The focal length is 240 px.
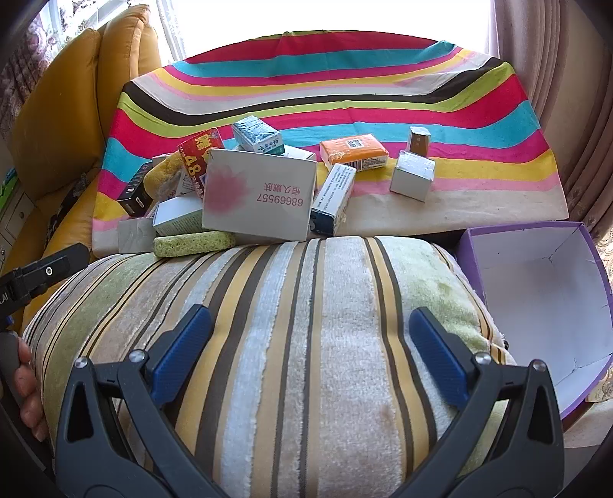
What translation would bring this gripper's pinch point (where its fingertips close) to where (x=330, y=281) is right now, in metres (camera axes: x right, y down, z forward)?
(0.010, -0.013, -0.004)

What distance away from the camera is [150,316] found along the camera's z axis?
110 mm

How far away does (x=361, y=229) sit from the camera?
0.229 m

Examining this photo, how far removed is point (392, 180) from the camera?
243mm

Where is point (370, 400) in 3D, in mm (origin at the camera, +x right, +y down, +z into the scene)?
(23, 61, 72)

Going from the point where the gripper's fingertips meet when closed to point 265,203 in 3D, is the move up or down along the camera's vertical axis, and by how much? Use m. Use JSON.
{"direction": "up", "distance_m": 0.064}

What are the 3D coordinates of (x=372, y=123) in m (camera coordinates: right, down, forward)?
(0.104, -0.192, 0.352)

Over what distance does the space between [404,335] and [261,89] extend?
0.621 meters

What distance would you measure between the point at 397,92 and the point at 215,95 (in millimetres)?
450

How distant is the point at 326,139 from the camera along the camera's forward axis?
12.96 inches

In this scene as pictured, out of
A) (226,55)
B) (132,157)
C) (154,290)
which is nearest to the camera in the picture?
(154,290)

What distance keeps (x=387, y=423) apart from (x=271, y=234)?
0.509 ft

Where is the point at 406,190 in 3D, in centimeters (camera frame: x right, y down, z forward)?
(10.7, -5.2, 24.4)

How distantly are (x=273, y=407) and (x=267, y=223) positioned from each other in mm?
138

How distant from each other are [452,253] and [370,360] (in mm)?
190

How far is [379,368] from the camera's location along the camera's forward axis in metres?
0.085

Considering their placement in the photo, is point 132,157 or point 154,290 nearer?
point 154,290

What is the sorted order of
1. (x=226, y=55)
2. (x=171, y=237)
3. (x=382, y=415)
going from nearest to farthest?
(x=382, y=415), (x=171, y=237), (x=226, y=55)

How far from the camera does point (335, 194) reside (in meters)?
0.213

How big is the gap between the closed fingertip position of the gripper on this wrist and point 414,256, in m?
0.074

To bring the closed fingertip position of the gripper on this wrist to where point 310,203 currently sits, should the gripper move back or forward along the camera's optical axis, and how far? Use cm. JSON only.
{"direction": "forward", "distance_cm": 5.6}

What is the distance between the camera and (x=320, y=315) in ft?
0.357

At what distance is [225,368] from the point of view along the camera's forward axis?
3.44 inches

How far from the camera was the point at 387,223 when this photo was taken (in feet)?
0.754

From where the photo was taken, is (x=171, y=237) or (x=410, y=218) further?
(x=410, y=218)

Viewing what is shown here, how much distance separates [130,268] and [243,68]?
2.048ft

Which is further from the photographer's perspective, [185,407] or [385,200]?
[385,200]
